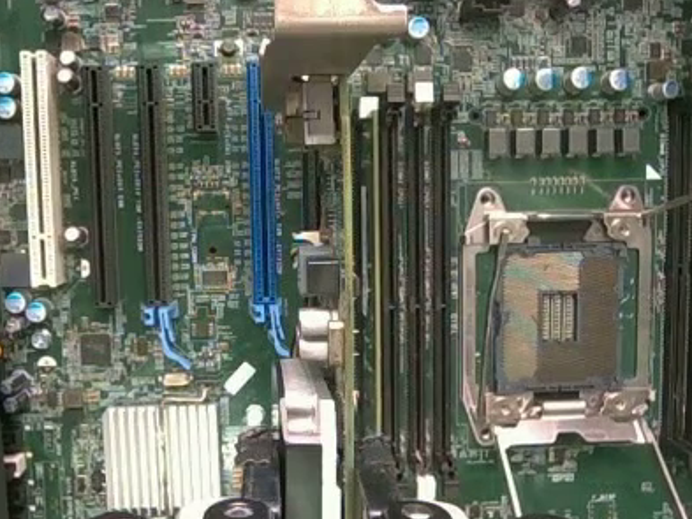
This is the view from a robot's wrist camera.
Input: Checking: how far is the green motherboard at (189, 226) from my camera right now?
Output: 26.1 cm
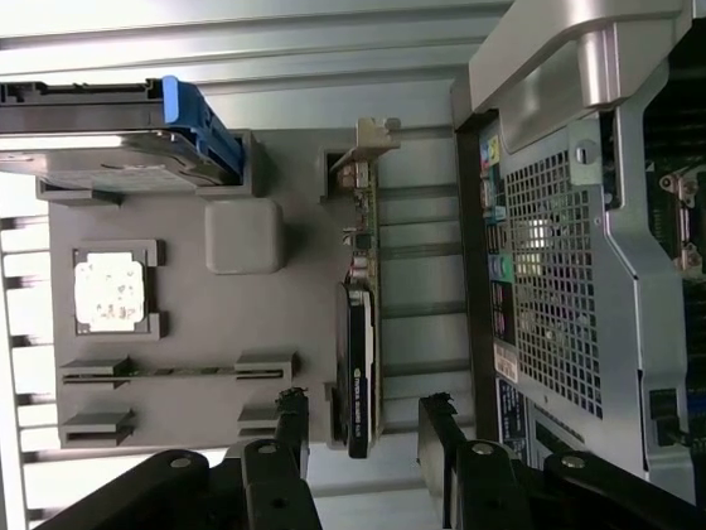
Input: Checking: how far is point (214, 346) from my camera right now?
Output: 32.5 cm
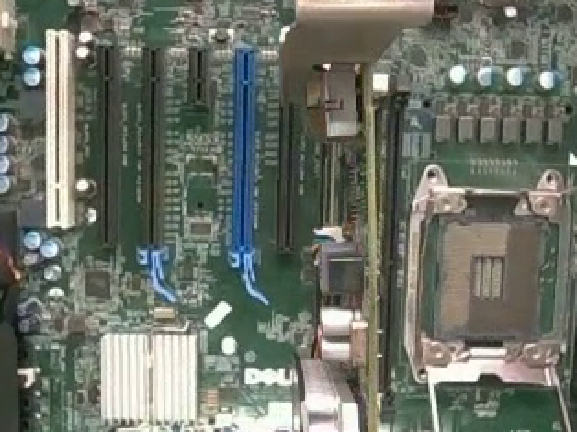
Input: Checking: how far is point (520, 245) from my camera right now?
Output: 33.7 cm
